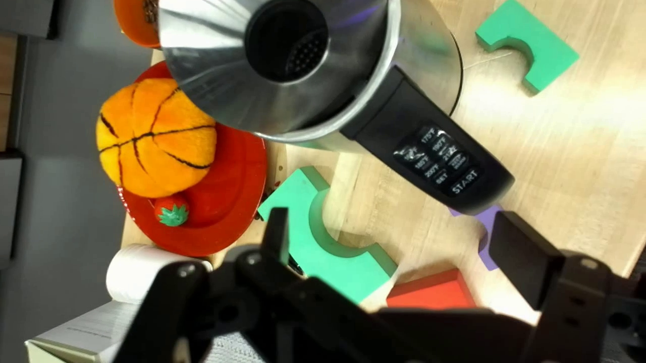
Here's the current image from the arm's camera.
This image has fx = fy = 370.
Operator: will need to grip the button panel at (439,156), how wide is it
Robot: approx. 1.0 inches
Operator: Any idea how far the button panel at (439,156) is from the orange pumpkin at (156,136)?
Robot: approx. 12.6 inches
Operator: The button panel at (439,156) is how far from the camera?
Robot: approx. 7.5 inches
